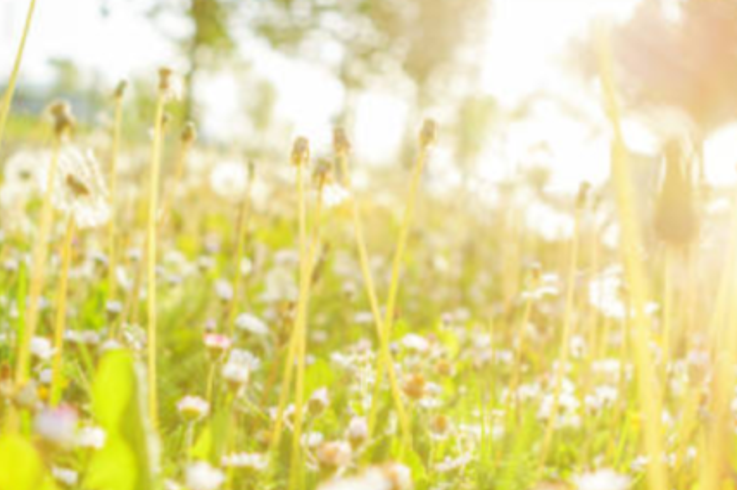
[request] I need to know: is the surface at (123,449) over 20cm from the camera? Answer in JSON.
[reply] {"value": true}
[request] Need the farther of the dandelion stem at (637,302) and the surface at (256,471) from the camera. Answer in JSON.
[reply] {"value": "surface at (256,471)"}
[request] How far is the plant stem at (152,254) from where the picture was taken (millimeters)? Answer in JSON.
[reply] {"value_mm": 445}
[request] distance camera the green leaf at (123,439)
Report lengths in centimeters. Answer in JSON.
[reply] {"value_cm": 38.0}
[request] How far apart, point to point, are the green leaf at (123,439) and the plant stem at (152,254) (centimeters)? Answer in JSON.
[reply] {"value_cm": 8.7}
